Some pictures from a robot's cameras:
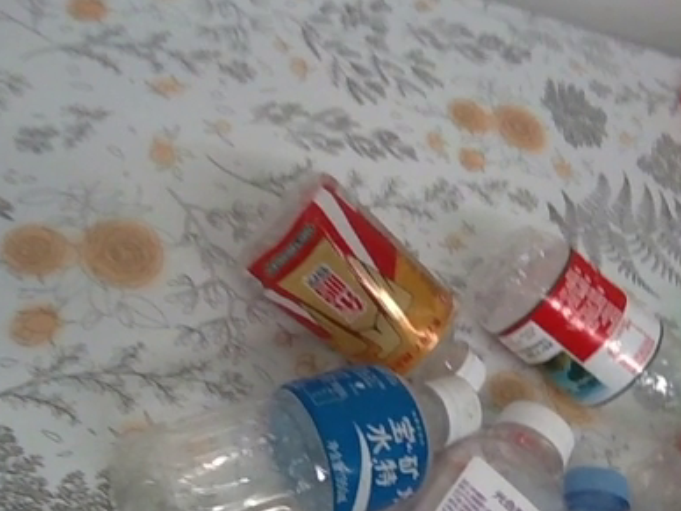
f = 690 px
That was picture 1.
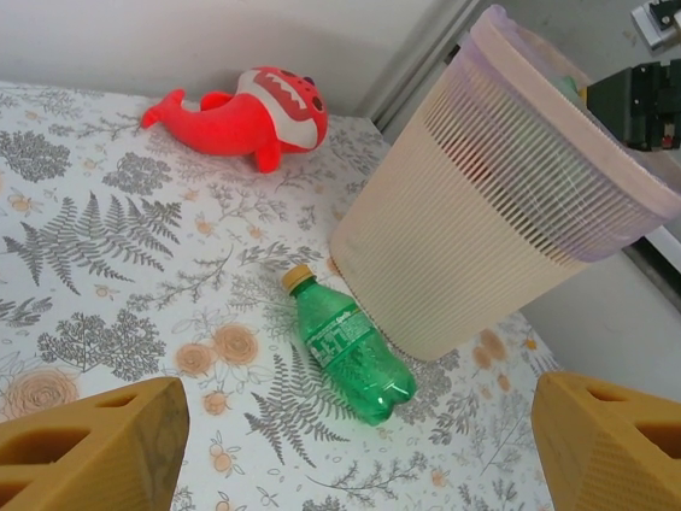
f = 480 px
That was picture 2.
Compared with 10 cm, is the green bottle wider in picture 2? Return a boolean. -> False
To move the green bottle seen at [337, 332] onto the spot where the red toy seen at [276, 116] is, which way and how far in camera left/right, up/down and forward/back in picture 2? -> Left by 7.6 cm; up by 22.3 cm; forward by 14.4 cm.
